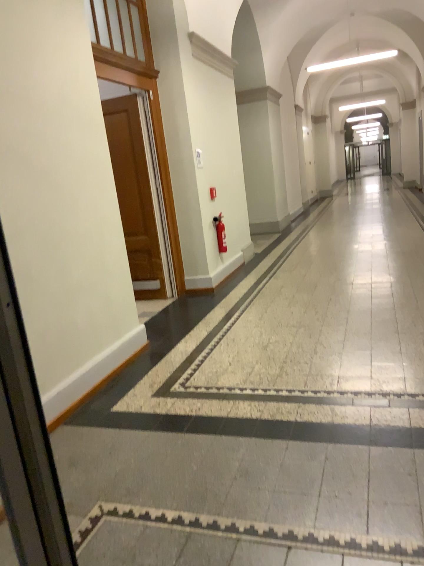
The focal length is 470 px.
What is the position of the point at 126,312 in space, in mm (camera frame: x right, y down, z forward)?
(-707, 290, 3906)

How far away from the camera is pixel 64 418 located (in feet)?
9.86

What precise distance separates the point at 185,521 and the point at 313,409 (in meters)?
1.10

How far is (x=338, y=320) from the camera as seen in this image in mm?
4285

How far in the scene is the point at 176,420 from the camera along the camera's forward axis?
2.87 metres

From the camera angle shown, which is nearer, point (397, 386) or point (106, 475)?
point (106, 475)

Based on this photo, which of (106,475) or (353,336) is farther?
(353,336)

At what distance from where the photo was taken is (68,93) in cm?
331

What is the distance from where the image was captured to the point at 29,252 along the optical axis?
2824mm

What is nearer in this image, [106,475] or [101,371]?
[106,475]

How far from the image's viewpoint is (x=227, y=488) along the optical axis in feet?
7.11

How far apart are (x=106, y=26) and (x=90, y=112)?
1.47m

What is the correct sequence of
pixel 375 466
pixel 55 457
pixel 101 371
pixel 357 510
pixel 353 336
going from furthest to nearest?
pixel 353 336 > pixel 101 371 > pixel 55 457 > pixel 375 466 > pixel 357 510

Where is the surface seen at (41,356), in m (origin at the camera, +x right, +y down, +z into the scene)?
(-1.03, 0.48, 2.87)

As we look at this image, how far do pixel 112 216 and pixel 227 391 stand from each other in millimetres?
1669

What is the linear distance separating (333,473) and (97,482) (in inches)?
45.1

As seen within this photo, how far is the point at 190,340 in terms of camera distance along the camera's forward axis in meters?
4.26

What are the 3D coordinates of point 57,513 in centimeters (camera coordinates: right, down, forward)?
(-51, 78, 156)

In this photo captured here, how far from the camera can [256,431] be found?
2.64 meters

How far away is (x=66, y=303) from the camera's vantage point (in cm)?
313

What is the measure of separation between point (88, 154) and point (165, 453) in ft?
7.19

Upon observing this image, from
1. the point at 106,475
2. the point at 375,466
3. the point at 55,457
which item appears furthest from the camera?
the point at 55,457

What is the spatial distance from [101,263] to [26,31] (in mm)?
1602
